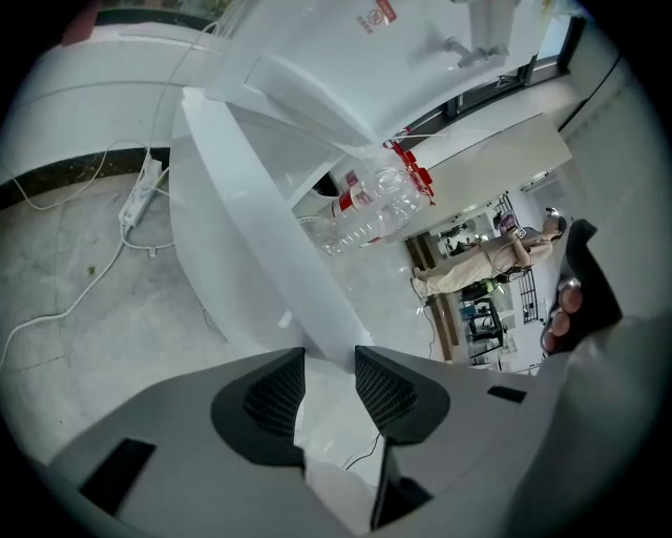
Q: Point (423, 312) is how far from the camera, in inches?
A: 60.4
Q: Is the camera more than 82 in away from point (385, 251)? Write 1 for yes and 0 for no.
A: 0
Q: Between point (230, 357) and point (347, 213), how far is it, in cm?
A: 57.8
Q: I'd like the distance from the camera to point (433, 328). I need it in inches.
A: 65.7
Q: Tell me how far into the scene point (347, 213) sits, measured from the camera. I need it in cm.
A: 56.4
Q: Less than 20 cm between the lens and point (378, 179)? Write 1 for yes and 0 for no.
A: 0
